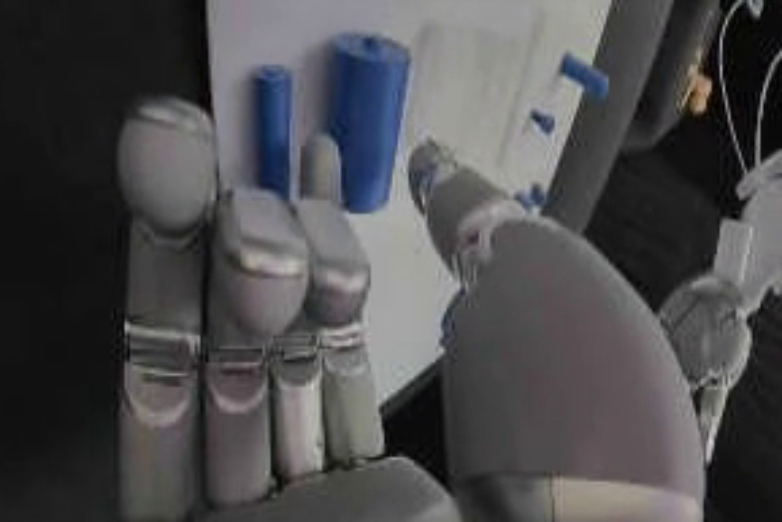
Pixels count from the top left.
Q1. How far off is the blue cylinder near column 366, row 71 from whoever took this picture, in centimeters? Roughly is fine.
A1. Somewhere near 13 centimeters.

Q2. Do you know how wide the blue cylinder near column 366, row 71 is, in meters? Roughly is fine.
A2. Roughly 0.03 meters.

